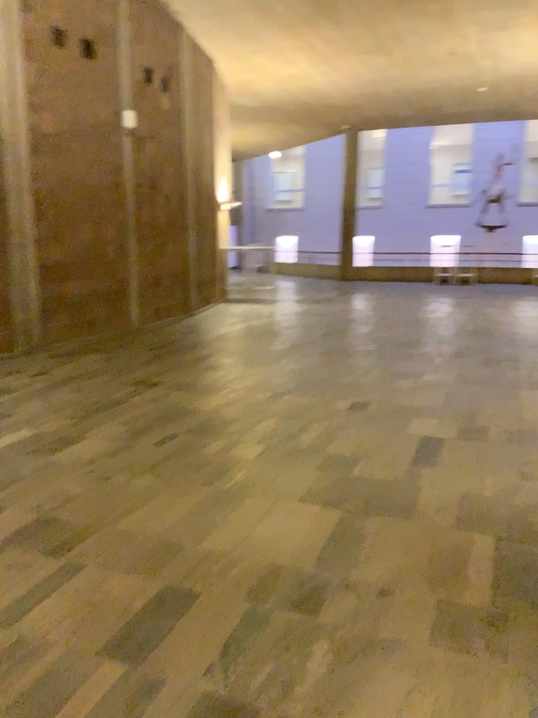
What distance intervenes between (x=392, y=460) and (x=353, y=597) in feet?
4.94

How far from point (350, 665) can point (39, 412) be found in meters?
3.38

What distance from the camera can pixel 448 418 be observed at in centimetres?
452

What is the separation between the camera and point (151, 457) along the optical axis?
3.69 metres

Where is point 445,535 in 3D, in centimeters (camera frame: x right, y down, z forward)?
(82, 85, 275)

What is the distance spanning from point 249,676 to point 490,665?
782mm

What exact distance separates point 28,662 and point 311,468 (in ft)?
6.36

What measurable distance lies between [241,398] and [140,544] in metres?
2.37

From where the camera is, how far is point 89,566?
2477mm

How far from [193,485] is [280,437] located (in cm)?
95

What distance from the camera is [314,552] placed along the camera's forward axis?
8.56 feet

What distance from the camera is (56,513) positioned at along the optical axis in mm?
2945

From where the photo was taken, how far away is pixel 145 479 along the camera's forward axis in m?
3.36

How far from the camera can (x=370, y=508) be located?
9.98 ft

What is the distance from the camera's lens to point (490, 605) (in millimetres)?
2229

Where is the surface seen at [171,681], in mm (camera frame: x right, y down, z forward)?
(-301, 1026, 1854)

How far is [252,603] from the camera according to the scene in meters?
2.25

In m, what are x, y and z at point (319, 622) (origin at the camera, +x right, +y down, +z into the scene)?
(0.18, 0.97, 2.13)
